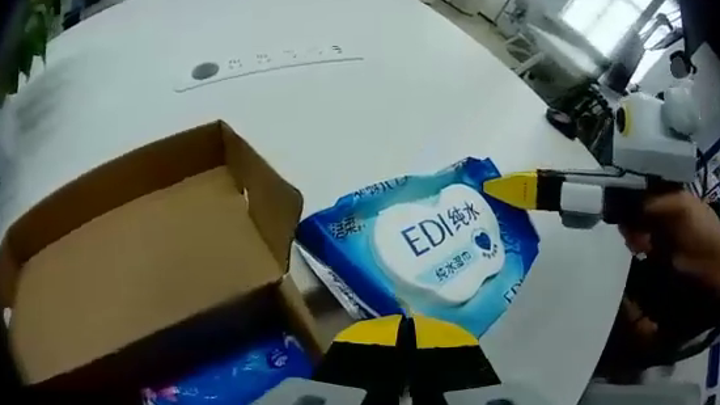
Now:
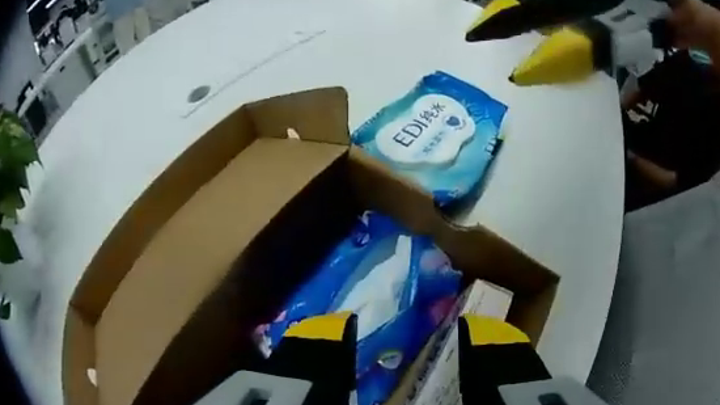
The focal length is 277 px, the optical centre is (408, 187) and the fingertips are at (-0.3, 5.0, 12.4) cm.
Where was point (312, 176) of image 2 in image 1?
[236, 291]
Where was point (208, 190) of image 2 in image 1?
[152, 202]
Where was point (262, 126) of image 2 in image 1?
[229, 156]
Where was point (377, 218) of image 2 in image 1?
[297, 350]
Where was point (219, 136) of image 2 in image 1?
[183, 146]
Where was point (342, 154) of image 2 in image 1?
[272, 282]
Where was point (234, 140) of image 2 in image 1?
[200, 157]
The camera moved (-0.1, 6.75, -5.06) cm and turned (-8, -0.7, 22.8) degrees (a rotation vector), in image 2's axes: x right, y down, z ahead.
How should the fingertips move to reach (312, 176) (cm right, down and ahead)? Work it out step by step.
Same point in image 1: (236, 291)
Lens distortion: too large to triangulate
Depth ≈ 15.4 cm
Right of the camera ≈ -5.6 cm
Down from the camera ≈ -0.7 cm
From the fingertips = (right, down, depth) - fingertips = (-5.6, -0.7, 15.4) - (-0.3, 5.0, 12.4) = (-5.3, -5.7, 3.0) cm
If I closed now, would that point be between the fingertips? no
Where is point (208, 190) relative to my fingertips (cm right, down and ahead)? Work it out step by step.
Same point in image 1: (152, 202)
Lens distortion: too large to triangulate
Depth ≈ 20.2 cm
Right of the camera ≈ -18.0 cm
Down from the camera ≈ 0.3 cm
From the fingertips = (right, down, depth) - fingertips = (-18.0, 0.3, 20.2) - (-0.3, 5.0, 12.4) = (-17.7, -4.7, 7.8) cm
If I closed now, would that point be between the fingertips? no
